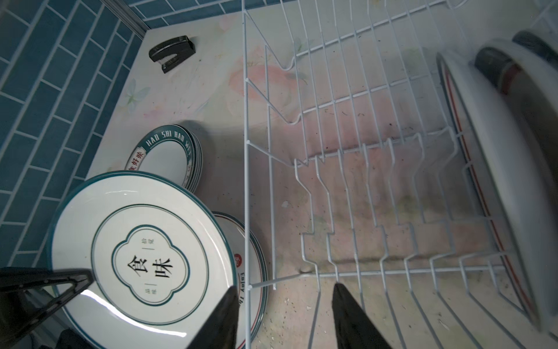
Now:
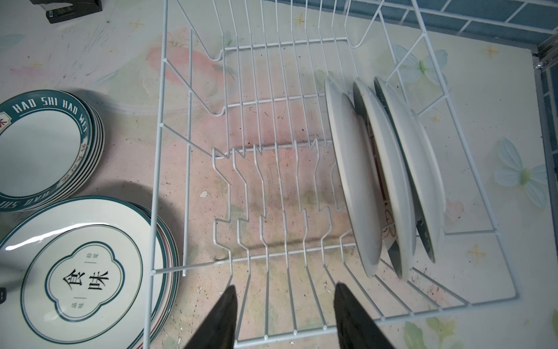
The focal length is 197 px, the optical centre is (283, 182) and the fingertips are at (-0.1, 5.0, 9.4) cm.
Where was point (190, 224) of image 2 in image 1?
[275, 235]
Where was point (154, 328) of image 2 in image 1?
[251, 334]
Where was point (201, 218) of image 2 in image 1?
[284, 229]
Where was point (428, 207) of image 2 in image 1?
out of view
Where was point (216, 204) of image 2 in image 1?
[297, 213]
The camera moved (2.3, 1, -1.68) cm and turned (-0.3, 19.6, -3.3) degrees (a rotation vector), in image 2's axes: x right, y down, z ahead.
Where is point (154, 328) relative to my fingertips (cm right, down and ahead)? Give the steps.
Same point in image 1: (251, 334)
Lens distortion: small, but non-square pixels can throw off triangulation
Estimated depth ≈ 24.3 cm
Right of the camera ≈ -16.1 cm
Down from the camera ≈ 16.9 cm
From the fingertips = (right, down, depth) - fingertips = (-16.1, 16.9, 24.3) - (-0.1, 5.0, 9.4) = (-16.0, 11.9, 14.9) cm
Would the fingertips close on that exact spot? no
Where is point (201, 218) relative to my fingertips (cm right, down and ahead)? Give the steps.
Same point in image 1: (284, 229)
Lens distortion: small, but non-square pixels can throw off triangulation
Estimated depth ≈ 30.2 cm
Right of the camera ≈ -12.7 cm
Down from the camera ≈ 5.2 cm
From the fingertips = (right, down, depth) - fingertips = (-12.7, 5.2, 30.2) - (-0.1, 5.0, 9.4) = (-12.6, 0.2, 20.8) cm
Would the fingertips close on that exact spot? no
